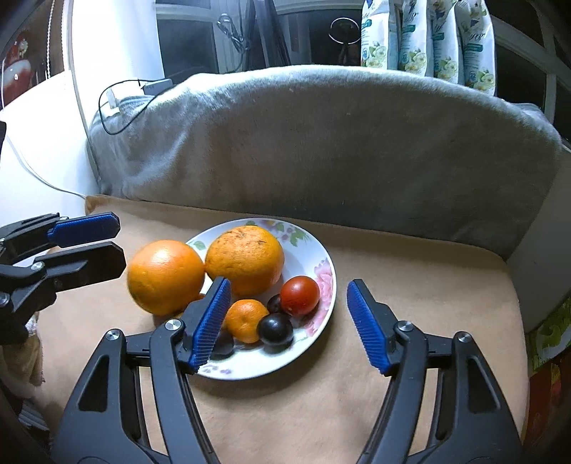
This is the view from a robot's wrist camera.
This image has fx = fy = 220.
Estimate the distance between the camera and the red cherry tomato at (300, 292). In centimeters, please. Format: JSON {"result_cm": 15.9}
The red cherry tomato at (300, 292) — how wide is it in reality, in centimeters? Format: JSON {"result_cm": 3.0}
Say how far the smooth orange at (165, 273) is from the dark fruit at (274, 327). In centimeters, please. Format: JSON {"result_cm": 9.0}
